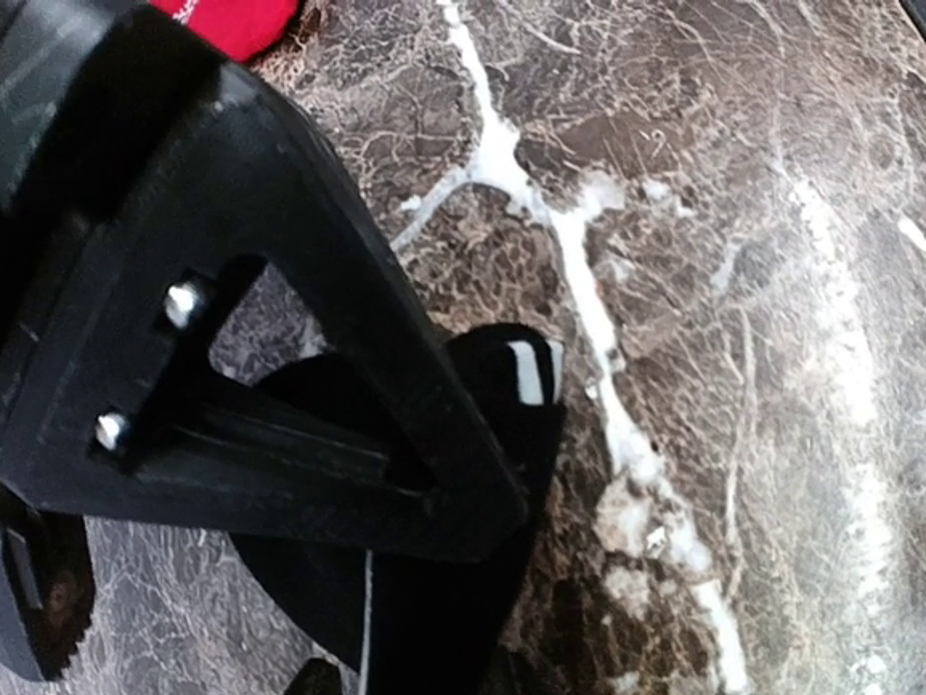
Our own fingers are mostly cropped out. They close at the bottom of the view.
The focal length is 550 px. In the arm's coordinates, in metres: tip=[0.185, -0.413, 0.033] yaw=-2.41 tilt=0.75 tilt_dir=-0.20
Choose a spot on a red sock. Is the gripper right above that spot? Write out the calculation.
Red sock: at (243, 28)
Going straight down, the gripper lands at: (448, 657)
Offset right in the picture ~ -0.068 m
Offset up in the picture ~ 0.193 m
Picture right, in the arm's axes = (cos(yaw), sin(yaw)) = (cos(-2.41), sin(-2.41)) = (-0.744, -0.668)
Picture up, in the arm's axes = (-sin(yaw), cos(yaw)) = (0.668, -0.744)
Move = offset right * picture right + offset up * picture up = -0.068 * (-0.744, -0.668) + 0.193 * (0.668, -0.744) = (0.180, -0.098) m
New position = tip + move = (0.185, -0.413) + (0.180, -0.098) = (0.365, -0.511) m
Distance to move = sqrt(0.180**2 + (-0.098)**2) = 0.205 m
Lined up (within 0.02 m)? 0.205 >= 0.02, so no
